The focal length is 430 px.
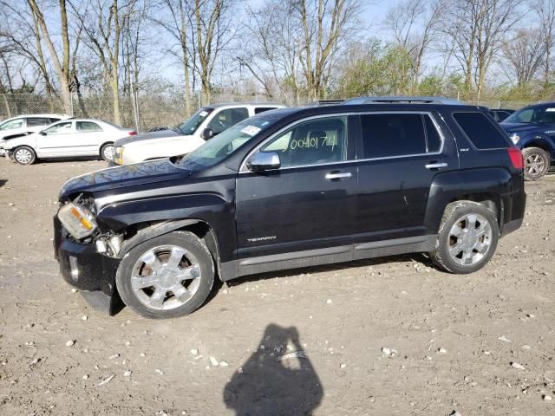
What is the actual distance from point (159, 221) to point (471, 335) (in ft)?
8.82

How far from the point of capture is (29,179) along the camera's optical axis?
34.4 feet

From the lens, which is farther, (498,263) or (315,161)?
(498,263)

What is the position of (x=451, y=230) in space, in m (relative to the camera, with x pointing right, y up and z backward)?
(1.80, -0.23, -4.48)

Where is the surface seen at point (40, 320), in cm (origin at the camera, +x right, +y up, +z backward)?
(-202, -96, -370)

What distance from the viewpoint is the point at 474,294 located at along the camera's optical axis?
4.21m

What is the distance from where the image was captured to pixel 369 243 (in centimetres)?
425

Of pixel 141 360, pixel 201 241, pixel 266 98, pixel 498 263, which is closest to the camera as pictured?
pixel 141 360

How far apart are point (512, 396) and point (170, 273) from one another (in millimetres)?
2624

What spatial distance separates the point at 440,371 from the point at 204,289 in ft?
6.46

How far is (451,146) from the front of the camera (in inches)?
176

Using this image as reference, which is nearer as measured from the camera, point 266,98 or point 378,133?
point 378,133

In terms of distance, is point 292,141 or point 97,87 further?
point 97,87

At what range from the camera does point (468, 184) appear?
4465 mm

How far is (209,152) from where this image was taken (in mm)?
4418

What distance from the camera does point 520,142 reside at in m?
9.88

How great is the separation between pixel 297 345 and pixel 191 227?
1.37m

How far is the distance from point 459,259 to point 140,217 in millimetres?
3269

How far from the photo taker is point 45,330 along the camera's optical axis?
11.6ft

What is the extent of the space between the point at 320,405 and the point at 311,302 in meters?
1.42

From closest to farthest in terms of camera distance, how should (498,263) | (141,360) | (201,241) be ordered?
(141,360), (201,241), (498,263)

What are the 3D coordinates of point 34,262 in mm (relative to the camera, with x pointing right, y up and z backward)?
(-2811, -626, -5016)

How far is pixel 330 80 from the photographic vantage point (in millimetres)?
25734
